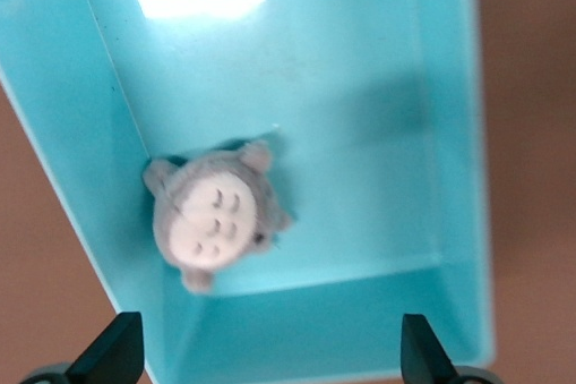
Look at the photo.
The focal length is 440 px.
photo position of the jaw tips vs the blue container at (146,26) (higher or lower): lower
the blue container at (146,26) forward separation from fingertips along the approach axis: 16.2 cm
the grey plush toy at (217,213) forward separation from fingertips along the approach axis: 13.7 cm
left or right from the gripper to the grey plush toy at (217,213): left
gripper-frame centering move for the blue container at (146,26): left by 10.0 cm, up by 15.4 cm
